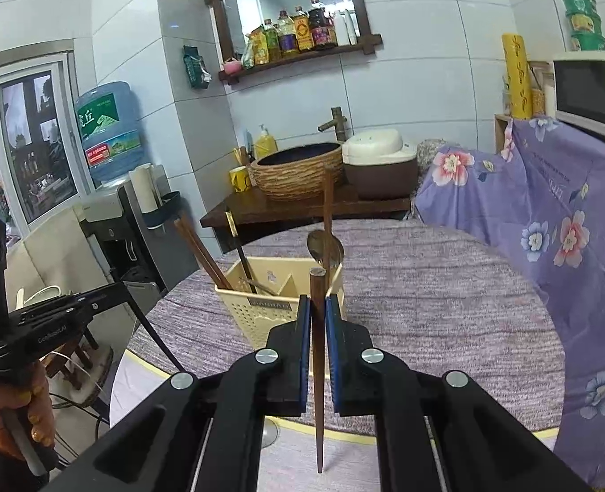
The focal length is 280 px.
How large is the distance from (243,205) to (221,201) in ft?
0.602

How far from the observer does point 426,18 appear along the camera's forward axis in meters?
0.787

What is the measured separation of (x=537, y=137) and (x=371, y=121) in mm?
732

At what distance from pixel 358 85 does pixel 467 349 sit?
44.43 inches

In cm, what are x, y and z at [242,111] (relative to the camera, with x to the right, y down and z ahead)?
(-30.7, -66.7, 123.8)

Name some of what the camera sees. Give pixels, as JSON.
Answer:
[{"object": "brown wooden chopstick", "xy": [318, 369]}]

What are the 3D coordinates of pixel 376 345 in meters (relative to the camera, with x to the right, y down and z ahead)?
(0.107, 0.146, 0.373)

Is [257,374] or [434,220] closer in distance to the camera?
[257,374]

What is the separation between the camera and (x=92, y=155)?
80.0cm

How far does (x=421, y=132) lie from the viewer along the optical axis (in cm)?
108.5

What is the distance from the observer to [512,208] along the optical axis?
2.253 ft

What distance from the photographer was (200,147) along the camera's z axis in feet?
3.469

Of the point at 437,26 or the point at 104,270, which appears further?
the point at 104,270

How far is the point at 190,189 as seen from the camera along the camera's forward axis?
3.505 ft

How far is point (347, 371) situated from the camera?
0.075 meters

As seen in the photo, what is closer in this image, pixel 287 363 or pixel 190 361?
pixel 287 363

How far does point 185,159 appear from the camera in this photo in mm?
998

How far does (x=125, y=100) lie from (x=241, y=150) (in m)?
0.635
